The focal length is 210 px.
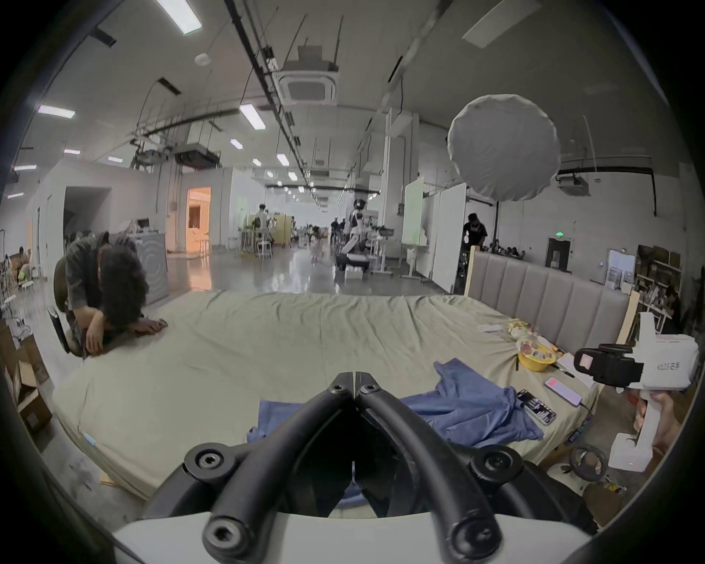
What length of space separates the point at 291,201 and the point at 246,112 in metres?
4.049

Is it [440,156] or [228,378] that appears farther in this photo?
[440,156]

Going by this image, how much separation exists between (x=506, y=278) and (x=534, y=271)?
21.8 cm

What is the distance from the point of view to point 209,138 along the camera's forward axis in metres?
4.755

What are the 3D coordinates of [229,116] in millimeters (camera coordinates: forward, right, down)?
(4528, -3963, -5340)

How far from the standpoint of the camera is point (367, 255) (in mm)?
4532

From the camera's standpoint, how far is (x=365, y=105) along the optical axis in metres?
5.045

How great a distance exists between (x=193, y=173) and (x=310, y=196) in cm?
447.6

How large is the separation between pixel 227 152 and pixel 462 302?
27.012 ft

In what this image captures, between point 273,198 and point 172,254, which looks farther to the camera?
point 273,198

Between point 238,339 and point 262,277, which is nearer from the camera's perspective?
point 238,339

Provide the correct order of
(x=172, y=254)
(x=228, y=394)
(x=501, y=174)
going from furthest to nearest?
(x=172, y=254) → (x=501, y=174) → (x=228, y=394)

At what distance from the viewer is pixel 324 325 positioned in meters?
0.860

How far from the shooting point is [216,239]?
600.4 cm

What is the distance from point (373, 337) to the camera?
785 mm

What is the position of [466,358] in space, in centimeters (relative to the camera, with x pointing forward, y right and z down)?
(65.5, 40.9, 27.3)

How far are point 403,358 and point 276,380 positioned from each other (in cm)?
40.8

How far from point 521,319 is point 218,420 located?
54.15 inches

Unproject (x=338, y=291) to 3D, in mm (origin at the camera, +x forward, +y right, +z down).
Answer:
(3111, -213, 131)

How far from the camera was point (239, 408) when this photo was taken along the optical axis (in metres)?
0.381

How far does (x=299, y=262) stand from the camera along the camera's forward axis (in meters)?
5.036

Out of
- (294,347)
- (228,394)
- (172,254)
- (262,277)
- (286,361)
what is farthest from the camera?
(172,254)

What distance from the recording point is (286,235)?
689.2cm
